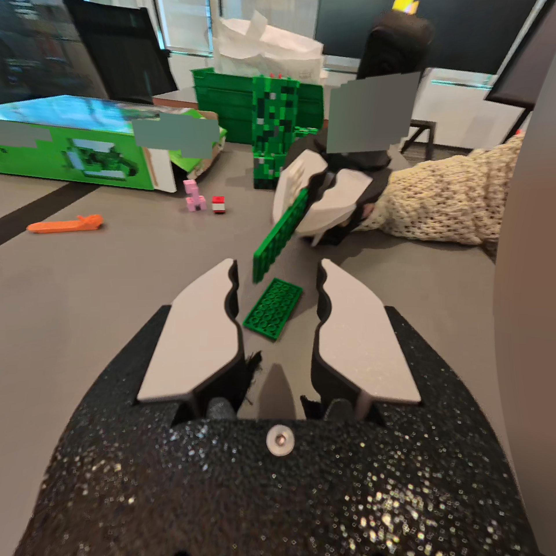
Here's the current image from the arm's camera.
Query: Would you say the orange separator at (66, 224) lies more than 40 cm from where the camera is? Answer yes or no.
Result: No
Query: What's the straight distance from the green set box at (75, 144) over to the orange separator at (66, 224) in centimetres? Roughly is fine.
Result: About 13 cm
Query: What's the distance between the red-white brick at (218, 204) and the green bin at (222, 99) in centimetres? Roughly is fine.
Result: About 35 cm
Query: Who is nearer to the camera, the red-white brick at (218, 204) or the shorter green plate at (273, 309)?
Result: The shorter green plate
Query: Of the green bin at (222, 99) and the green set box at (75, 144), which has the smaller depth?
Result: The green set box
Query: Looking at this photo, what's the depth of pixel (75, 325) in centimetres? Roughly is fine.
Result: About 19 cm
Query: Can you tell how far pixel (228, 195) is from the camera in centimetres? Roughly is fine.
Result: About 37 cm
